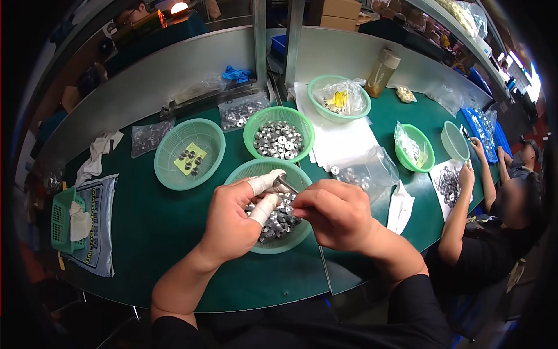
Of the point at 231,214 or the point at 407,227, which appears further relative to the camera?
the point at 407,227

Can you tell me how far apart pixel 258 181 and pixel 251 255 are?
20.8cm

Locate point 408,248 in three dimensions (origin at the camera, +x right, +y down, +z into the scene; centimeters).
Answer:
(23.4, 13.4, 25.5)

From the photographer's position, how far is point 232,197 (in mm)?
194

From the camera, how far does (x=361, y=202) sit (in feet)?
0.594

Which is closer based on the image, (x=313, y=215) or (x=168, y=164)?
(x=313, y=215)

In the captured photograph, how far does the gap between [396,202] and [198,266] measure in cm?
46.1

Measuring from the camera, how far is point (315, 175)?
16.66 inches

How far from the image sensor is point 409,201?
40.5 centimetres

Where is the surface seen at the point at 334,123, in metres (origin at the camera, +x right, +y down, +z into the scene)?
(0.147, -0.156, 0.489)

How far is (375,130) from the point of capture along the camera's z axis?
49.6 cm

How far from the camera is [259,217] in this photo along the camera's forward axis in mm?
211

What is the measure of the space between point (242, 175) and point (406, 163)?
441 millimetres

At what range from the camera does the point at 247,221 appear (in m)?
0.200

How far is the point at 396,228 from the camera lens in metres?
0.385

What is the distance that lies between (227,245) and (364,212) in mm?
160

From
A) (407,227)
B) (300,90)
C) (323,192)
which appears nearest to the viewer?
(323,192)

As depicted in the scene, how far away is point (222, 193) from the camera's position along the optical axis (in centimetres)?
19.4

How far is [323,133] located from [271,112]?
0.154 metres

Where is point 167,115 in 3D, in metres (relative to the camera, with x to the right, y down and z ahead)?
(-0.356, -0.189, 0.439)

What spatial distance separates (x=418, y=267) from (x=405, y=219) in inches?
6.64

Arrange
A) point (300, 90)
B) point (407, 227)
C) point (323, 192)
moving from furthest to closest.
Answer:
point (300, 90)
point (407, 227)
point (323, 192)
